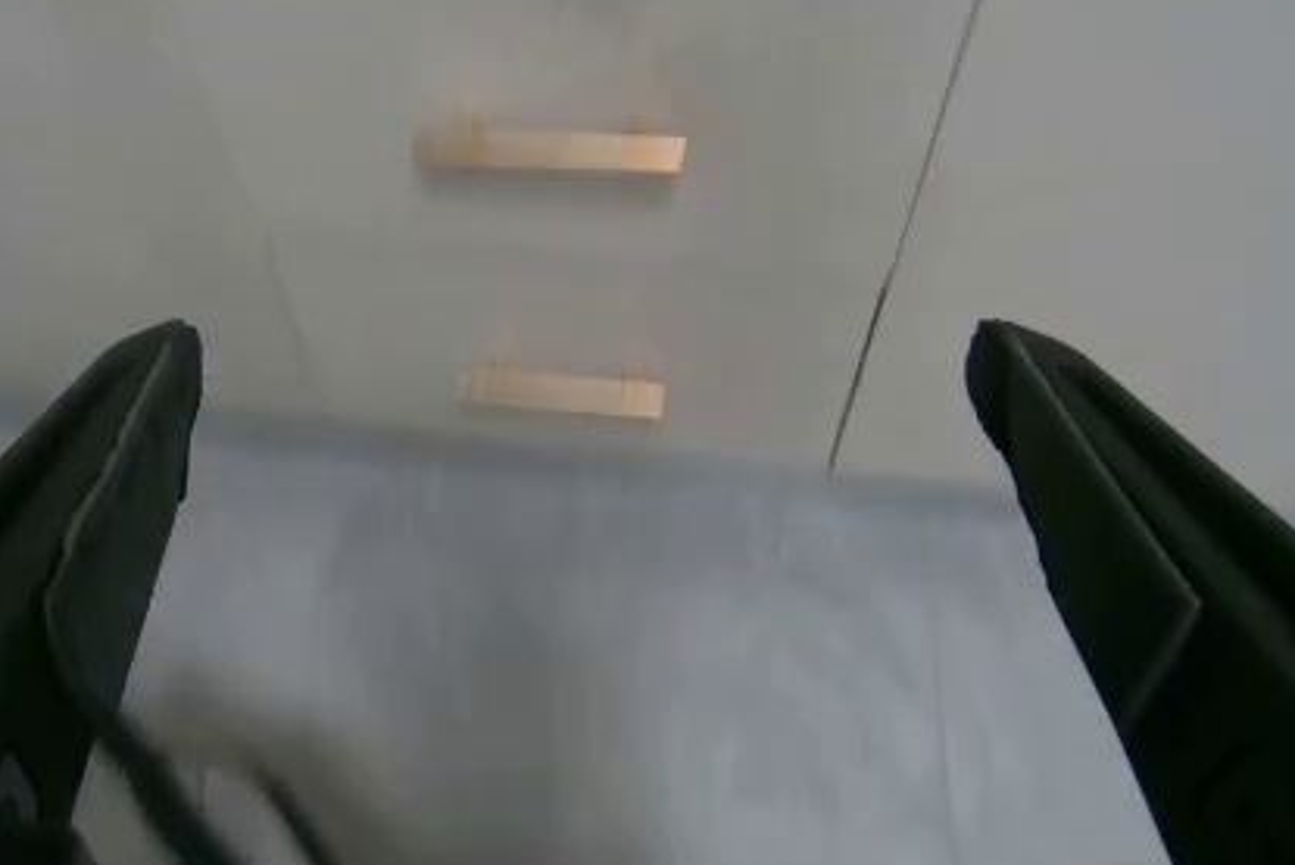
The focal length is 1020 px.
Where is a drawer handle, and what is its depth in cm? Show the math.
Pixel: (503, 388)
Opposite edges: (464, 381), (662, 400)
Size in pixels = √((662 − 464)² + (400 − 381)²) = 199 px
True size ≈ 15.1 cm
Depth = focal length × true size ÷ size in pixels = 1020 × 15.1 ÷ 199 = 77.4 cm
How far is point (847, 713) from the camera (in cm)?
73.8
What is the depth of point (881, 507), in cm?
83.4
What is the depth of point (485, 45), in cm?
52.9
